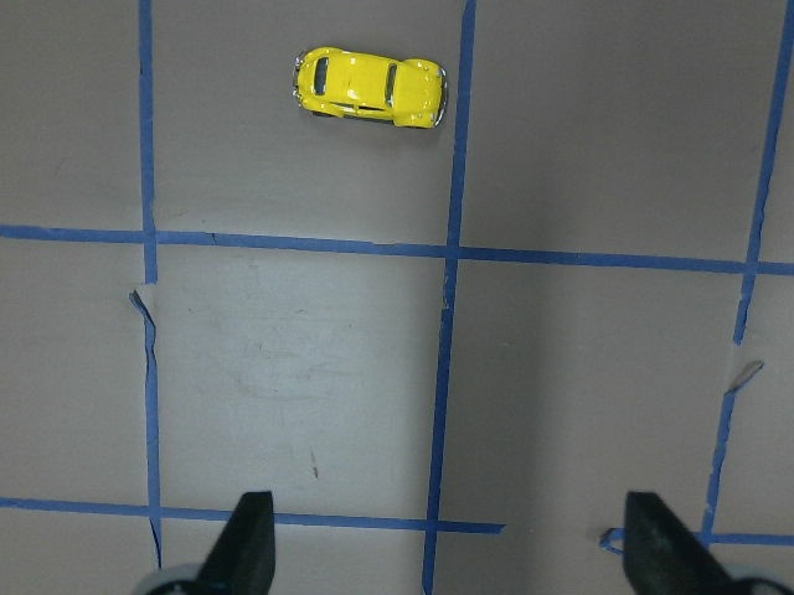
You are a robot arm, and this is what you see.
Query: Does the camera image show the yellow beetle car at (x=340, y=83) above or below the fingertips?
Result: above
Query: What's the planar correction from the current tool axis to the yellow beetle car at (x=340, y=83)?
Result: left by 5.5 centimetres and up by 18.4 centimetres
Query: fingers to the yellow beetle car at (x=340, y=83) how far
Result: 32.9 centimetres
